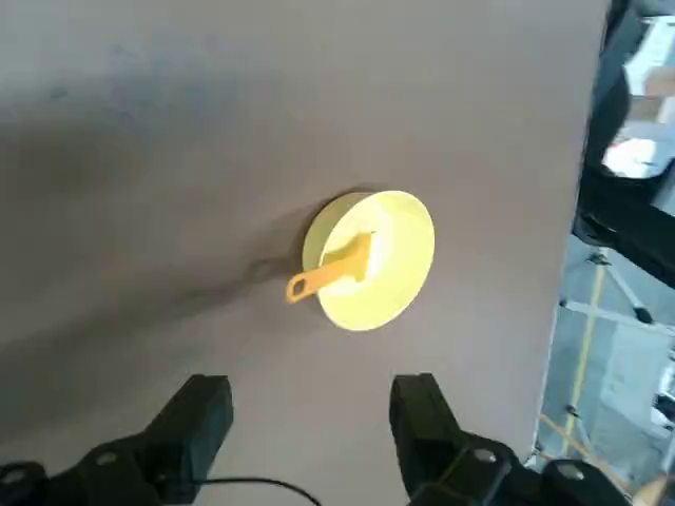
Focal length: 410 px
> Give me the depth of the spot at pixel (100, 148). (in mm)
It's roughly 231 mm from the lens.
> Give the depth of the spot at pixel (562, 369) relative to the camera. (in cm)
Maybe 289.7 cm.
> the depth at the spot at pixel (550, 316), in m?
It's roughly 0.657 m from the lens.
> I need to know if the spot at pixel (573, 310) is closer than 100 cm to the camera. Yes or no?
No
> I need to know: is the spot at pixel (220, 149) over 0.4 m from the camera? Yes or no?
No
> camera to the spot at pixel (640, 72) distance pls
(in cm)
Maybe 185.9 cm.
